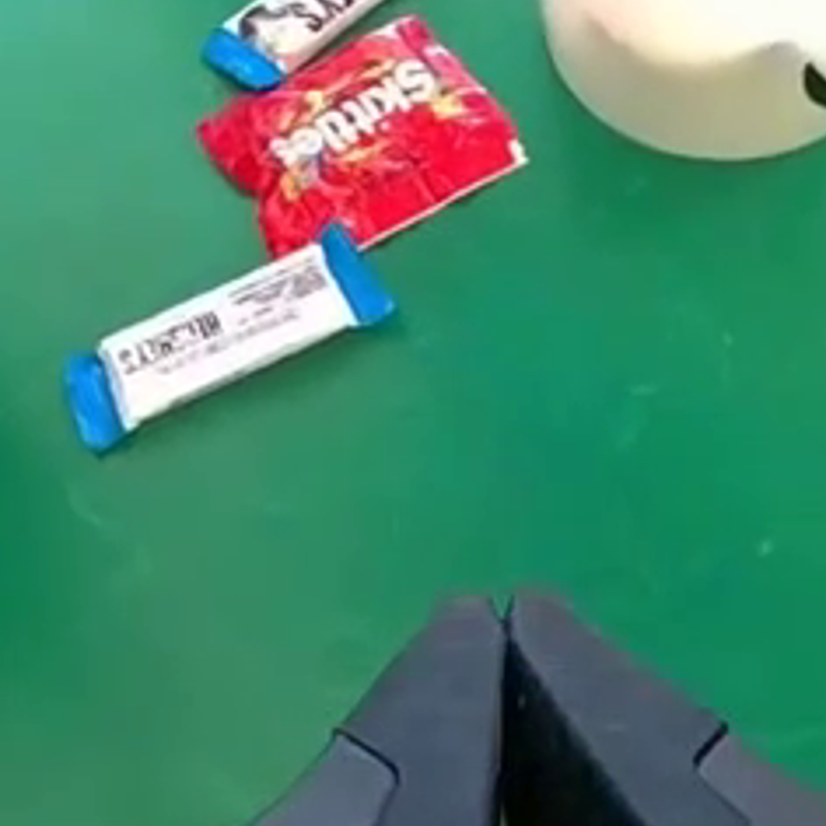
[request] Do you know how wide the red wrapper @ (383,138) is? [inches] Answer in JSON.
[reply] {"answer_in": 3.0}
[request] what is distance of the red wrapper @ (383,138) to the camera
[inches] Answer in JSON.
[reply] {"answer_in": 13.8}
